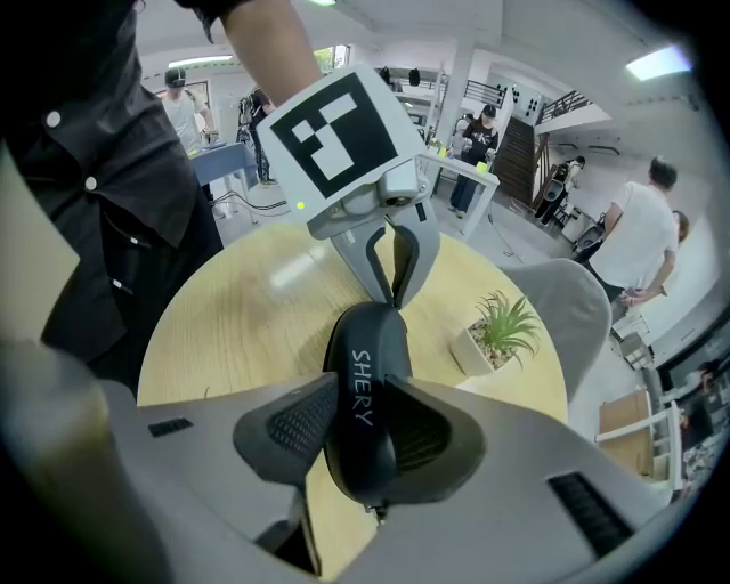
farther from camera: pixel (220,193) or pixel (362,391)? Tell me briefly.
=> Pixel (220,193) is the farther one.
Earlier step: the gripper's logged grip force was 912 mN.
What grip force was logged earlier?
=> 912 mN
Let me know whether pixel (439,343) is farther from the camera than 30cm.
=> Nope
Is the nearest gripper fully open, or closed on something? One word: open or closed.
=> Closed
What's the distance from my viewpoint to the case @ (363,400)? Tell me briefly.
=> I'd estimate 10.7cm.
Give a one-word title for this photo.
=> Robotics
Camera distance of pixel (410,440)? Tell me briefly.
=> It's roughly 7.5cm from the lens.
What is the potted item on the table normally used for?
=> It is normally used as decoration.
